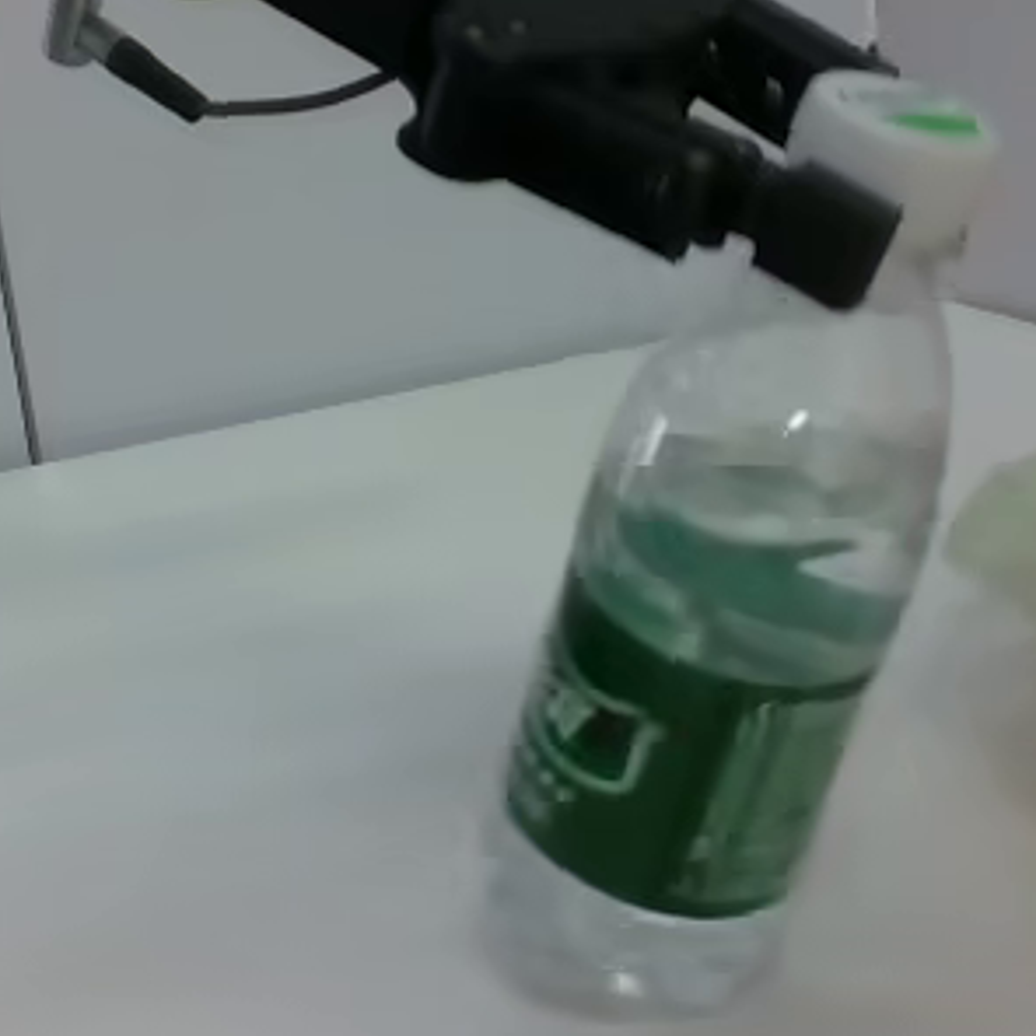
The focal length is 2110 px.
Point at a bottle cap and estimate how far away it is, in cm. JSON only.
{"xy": [911, 145], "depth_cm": 34.0}
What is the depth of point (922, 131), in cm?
34.3
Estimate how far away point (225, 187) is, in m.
0.878
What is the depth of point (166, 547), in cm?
74.1
